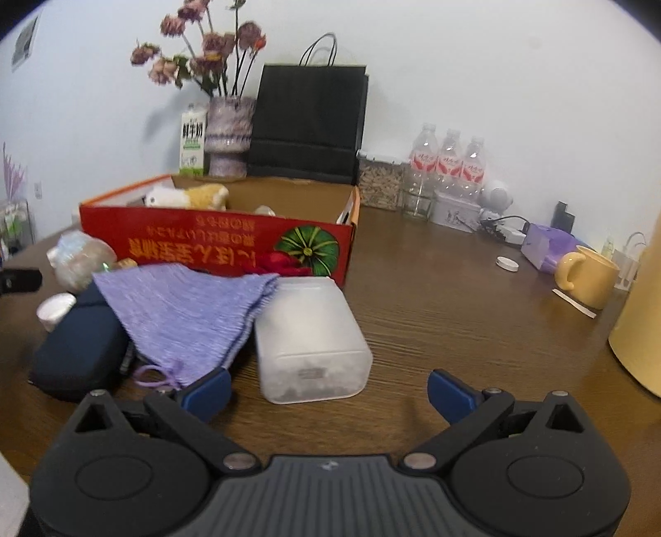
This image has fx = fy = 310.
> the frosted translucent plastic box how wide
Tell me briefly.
Maybe 2.5 inches.
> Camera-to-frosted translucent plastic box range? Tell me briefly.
Roughly 6.8 inches.
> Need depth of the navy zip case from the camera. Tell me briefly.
Close to 5.5 inches.
